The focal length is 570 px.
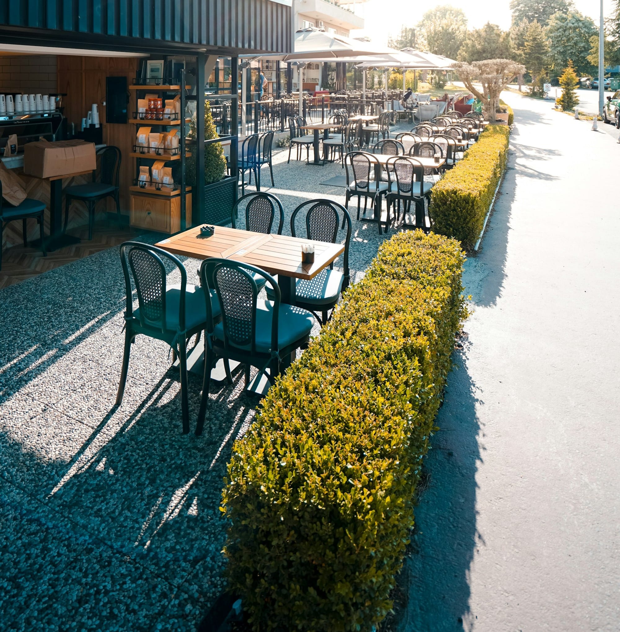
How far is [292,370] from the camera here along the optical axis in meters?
2.96

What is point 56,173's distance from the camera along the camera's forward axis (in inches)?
266

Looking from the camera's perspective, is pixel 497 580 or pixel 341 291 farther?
pixel 341 291

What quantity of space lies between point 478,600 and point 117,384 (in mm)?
2841

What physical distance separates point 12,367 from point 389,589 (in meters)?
3.48

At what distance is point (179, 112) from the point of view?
24.0 ft

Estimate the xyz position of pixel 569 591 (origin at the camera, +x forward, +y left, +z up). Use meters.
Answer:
(2.62, -1.19, -1.26)

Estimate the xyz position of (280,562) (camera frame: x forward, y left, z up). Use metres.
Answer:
(2.08, 0.11, -0.90)

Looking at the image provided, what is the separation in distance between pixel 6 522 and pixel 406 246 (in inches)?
136

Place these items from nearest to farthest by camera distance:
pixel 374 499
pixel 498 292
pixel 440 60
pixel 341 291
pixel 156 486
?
pixel 374 499 → pixel 156 486 → pixel 341 291 → pixel 498 292 → pixel 440 60

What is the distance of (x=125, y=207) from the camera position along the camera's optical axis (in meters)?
8.30

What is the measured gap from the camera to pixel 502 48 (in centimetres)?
4216

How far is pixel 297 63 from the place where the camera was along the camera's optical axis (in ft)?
68.4

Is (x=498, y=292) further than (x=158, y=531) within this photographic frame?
Yes

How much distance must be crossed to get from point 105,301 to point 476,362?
3.59m

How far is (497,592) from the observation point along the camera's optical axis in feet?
8.55

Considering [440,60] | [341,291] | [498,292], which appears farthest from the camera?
[440,60]

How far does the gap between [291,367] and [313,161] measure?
1215 cm

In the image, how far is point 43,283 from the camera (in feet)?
19.8

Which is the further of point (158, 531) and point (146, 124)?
point (146, 124)

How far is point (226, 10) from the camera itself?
690 cm

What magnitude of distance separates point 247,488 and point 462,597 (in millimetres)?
1202

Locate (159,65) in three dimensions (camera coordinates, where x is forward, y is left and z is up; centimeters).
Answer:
(729, 192, 320)
